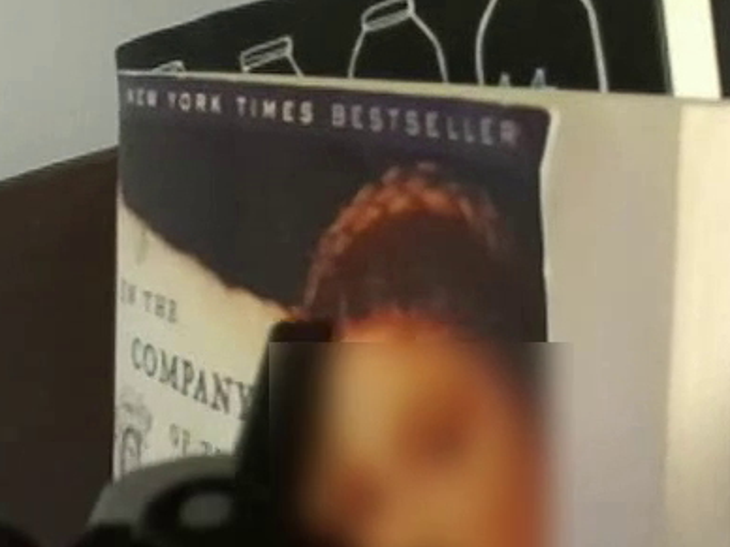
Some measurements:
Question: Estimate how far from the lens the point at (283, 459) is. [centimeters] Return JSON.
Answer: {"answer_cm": 12.8}

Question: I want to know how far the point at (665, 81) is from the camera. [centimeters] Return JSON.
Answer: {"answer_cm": 21.0}

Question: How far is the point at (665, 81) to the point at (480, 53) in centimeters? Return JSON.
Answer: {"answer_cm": 3.7}

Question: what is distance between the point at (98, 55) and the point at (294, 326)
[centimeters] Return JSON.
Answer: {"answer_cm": 77.9}

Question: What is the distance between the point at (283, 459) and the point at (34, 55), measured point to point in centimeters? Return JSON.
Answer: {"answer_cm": 77.8}

